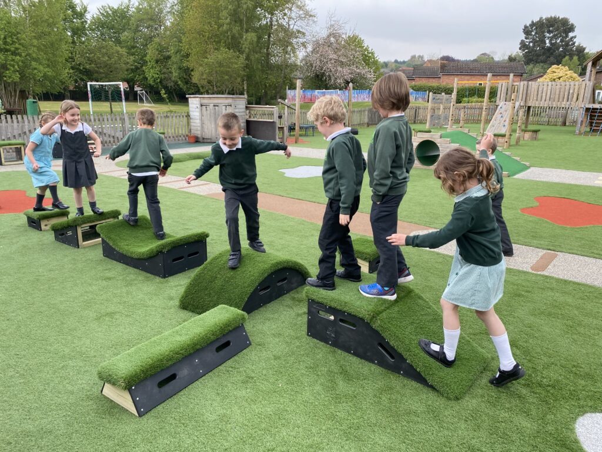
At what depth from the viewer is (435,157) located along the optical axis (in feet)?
43.1

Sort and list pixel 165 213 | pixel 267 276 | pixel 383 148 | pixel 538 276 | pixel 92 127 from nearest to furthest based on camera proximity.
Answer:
pixel 383 148 → pixel 267 276 → pixel 538 276 → pixel 165 213 → pixel 92 127

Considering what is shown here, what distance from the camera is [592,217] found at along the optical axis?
25.2 ft

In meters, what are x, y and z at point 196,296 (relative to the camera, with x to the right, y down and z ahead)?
(-1.04, 0.70, 4.17)

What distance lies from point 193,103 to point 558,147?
1665cm

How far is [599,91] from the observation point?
2895 centimetres

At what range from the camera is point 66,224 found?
586 centimetres

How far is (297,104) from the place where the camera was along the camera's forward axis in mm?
19312

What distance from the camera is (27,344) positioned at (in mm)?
3586

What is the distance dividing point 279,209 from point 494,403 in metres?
5.86

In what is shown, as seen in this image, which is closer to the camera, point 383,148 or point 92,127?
point 383,148

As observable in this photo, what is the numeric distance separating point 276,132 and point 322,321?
16552 mm

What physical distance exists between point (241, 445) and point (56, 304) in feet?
9.36

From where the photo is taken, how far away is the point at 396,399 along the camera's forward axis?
9.61 ft

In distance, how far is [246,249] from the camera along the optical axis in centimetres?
466

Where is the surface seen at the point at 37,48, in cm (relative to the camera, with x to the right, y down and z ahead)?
(-1804, -1215, 2875)

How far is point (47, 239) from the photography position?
6340mm

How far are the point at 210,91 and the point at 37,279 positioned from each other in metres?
35.2

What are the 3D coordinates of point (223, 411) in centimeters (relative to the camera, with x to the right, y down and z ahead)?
(-51, 123, 279)

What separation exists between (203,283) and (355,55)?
4349 centimetres

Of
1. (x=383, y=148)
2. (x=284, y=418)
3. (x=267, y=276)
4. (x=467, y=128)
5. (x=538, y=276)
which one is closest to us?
(x=284, y=418)

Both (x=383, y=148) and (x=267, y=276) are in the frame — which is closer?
(x=383, y=148)
